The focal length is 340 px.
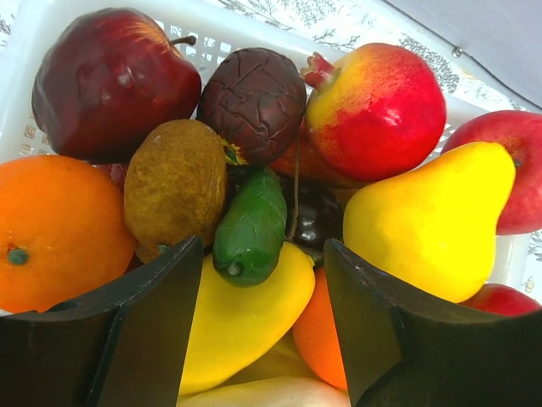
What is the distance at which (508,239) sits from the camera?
24.9 cm

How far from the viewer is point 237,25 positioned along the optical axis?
19.8 cm

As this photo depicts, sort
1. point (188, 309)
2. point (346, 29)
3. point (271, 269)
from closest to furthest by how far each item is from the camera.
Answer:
1. point (188, 309)
2. point (271, 269)
3. point (346, 29)

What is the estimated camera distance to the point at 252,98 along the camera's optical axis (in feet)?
0.571

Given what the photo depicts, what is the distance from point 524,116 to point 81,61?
24.3 cm

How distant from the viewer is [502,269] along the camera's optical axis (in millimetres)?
247

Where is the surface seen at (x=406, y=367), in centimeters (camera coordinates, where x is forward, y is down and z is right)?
(6.5, 3.2, 2.6)

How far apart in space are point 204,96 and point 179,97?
15 millimetres

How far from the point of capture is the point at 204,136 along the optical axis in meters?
0.162

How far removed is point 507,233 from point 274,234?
0.163 meters

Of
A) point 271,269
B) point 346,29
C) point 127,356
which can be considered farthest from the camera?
point 346,29

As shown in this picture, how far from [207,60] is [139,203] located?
11.4cm

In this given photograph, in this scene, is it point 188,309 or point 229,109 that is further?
point 229,109

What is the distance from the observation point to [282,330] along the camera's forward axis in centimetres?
18.0

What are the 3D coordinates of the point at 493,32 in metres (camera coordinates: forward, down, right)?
(0.342, -0.173, 0.225)

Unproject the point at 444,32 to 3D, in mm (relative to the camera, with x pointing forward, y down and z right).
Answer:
(365, -185, 188)

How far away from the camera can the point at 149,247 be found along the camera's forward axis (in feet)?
0.505

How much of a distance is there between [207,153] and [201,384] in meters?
0.115

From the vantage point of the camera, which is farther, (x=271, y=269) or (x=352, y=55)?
(x=352, y=55)

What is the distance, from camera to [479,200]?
0.157 m

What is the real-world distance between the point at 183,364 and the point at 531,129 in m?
0.219

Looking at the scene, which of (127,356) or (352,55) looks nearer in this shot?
(127,356)

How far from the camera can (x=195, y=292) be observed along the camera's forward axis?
13.7cm
